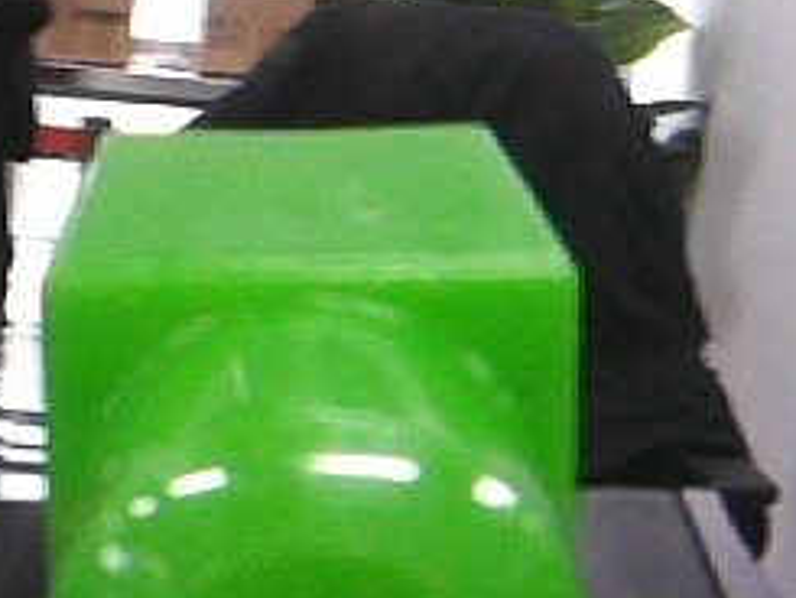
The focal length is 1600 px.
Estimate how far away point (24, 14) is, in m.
1.780
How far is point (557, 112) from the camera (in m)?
1.776
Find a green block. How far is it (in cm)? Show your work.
Location: (320, 313)
Edge pixels: (47, 559), (576, 559)
Size in the image = 576 - 47 = 529 px
Real size ~ 2.9 cm
Distance = focal length * real size / size in the image = 1600 * 2.9 / 529 = 8.8 cm
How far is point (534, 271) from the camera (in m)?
0.095
